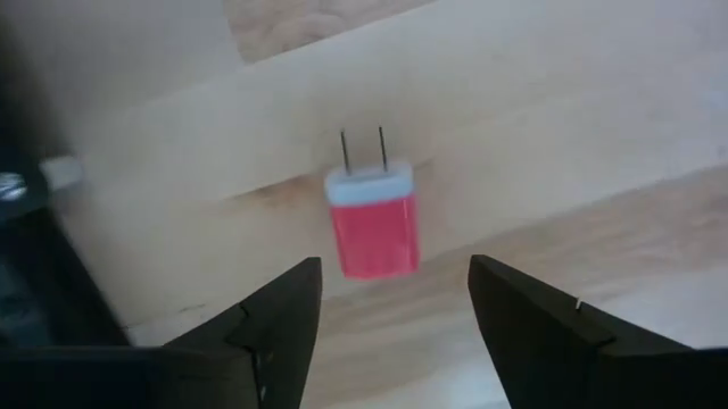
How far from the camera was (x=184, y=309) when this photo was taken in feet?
0.543

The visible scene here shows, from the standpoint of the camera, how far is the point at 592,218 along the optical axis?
0.504 feet

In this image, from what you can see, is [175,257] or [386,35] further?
[175,257]

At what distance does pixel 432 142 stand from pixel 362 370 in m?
0.115

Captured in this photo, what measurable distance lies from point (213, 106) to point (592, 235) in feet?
0.532

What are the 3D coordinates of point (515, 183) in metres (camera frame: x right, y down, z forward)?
(0.060, -0.010, 0.148)

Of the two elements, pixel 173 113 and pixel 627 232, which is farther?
pixel 627 232

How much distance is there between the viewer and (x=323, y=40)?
0.128 metres

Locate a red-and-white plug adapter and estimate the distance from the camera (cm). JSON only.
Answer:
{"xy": [373, 218], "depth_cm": 12.2}

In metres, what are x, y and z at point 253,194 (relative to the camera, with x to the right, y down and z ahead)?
(-0.045, -0.005, 0.147)

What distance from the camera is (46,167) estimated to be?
13.8 centimetres

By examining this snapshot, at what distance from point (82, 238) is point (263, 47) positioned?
0.111m

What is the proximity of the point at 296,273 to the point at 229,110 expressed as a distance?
0.251ft

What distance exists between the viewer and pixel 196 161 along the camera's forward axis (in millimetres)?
142

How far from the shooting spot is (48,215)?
0.147 meters

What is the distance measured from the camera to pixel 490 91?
135 mm

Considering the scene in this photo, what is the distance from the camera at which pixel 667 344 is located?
0.058 metres
